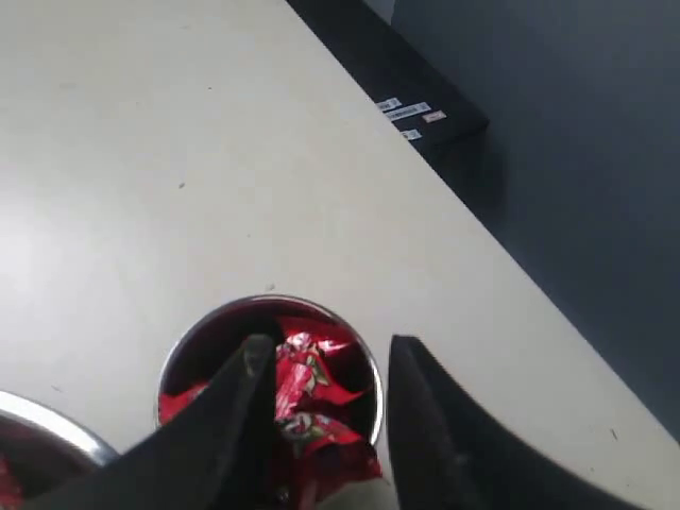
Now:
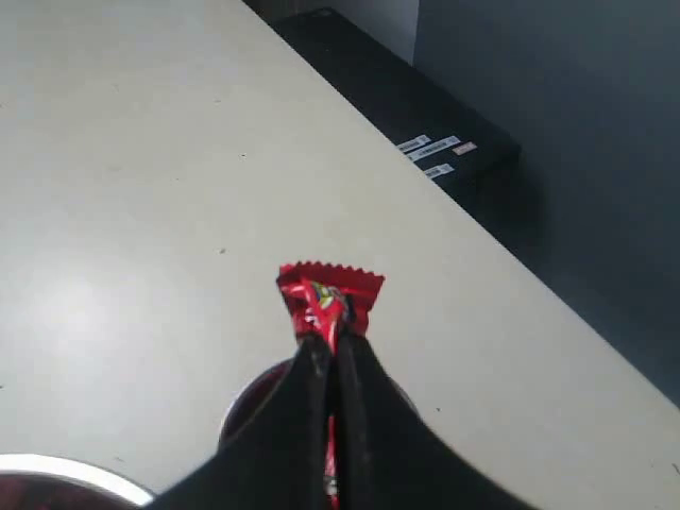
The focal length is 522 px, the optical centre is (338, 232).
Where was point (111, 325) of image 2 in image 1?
[57, 258]
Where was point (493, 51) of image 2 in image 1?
[473, 19]
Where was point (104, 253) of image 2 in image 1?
[53, 181]
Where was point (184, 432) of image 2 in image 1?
[132, 375]
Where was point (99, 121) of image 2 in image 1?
[54, 38]
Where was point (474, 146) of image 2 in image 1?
[443, 115]
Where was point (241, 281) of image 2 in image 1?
[203, 224]
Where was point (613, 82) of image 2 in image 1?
[588, 64]
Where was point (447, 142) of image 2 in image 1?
[418, 108]
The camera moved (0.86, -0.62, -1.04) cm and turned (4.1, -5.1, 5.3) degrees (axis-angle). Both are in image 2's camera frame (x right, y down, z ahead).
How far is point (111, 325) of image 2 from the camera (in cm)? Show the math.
Match in image 1: (57, 258)
Lens distortion: small
Without the rotation = (57, 258) rotated by (-4.1, 5.1, -5.3) degrees = (118, 317)
Parallax in y = 317 - 325 = -8 px, too small to triangulate
Depth by eye ~ 28.5 cm
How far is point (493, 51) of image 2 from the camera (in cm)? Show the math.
Match in image 1: (473, 19)
Lens distortion: small
Without the rotation = (473, 19) rotated by (-4.1, 5.1, -5.3) degrees = (501, 43)
Parallax in x = 501 - 493 = 8 px, too small to triangulate
Depth by eye ~ 72.5 cm
